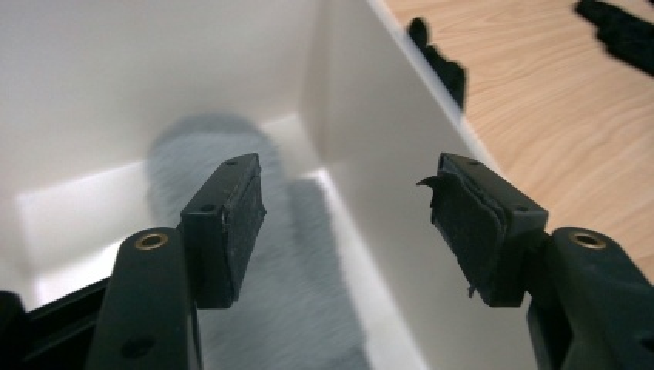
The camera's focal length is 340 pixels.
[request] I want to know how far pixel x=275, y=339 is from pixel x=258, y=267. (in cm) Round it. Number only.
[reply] 4
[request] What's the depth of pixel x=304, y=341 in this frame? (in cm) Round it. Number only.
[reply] 20
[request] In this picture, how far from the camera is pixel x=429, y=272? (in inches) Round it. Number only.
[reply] 7
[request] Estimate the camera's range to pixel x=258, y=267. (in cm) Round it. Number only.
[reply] 20
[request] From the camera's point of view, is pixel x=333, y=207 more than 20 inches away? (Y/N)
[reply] N
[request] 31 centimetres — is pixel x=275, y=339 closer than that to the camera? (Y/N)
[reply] Y
